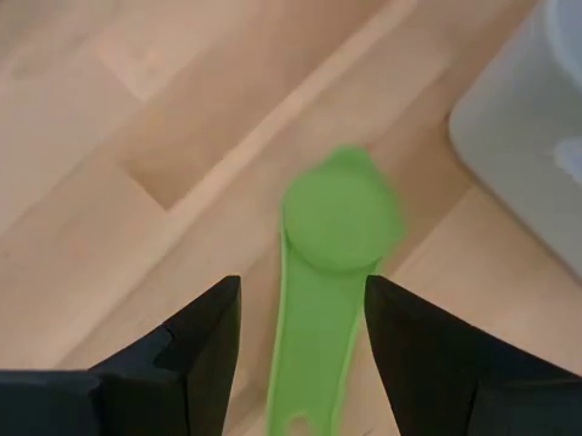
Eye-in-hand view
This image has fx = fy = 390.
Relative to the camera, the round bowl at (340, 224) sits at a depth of 17.0 cm.
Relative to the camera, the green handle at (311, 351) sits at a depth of 16.3 cm.
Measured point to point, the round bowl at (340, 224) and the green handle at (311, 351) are 5.5 cm apart.
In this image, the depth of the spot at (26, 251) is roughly 15.7 cm.
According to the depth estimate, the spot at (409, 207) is 18.2 cm from the camera.
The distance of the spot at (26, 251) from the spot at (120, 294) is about 4.4 cm.
